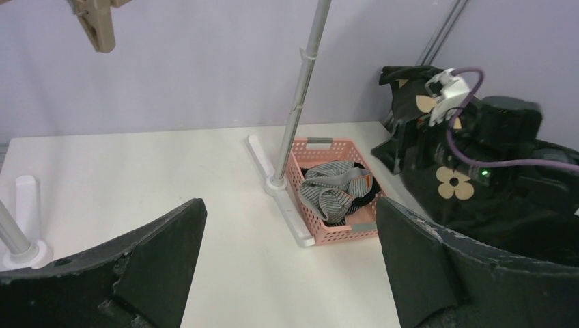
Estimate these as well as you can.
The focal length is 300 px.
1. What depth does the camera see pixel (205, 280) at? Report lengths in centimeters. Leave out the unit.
54.6
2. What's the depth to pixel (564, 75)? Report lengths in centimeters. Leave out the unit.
68.7
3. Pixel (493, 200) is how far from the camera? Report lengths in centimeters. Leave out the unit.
64.3
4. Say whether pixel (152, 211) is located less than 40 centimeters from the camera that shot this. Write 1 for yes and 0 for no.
0
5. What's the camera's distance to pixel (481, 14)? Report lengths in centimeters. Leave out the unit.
83.5
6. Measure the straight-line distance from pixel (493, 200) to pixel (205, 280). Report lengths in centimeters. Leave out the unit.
62.6
